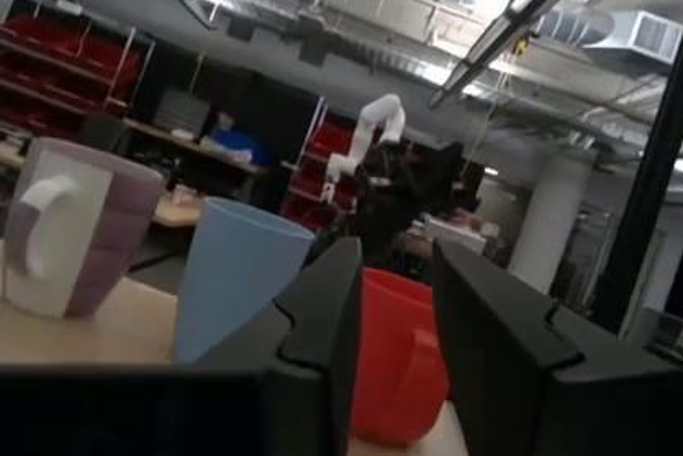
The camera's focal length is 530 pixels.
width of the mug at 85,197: 0.082 metres.
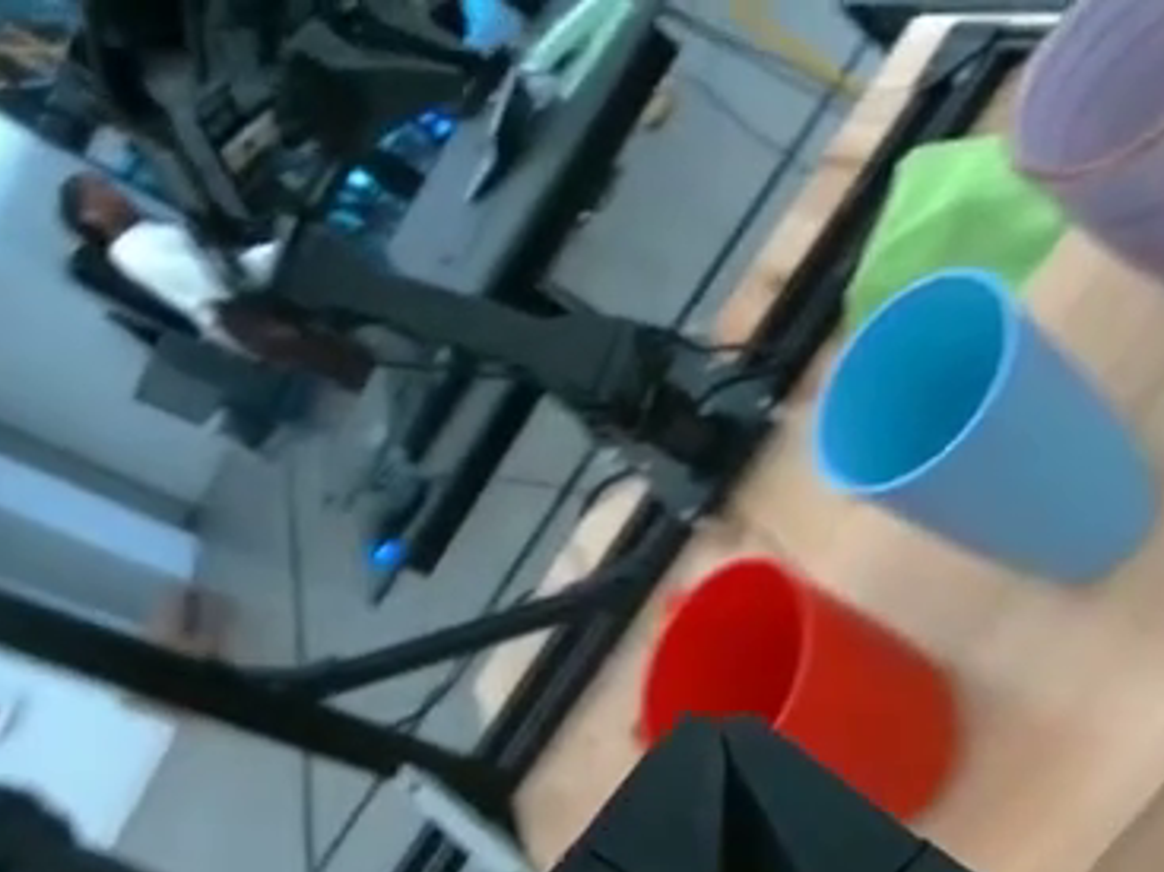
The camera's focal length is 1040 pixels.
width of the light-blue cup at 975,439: 0.066 metres.
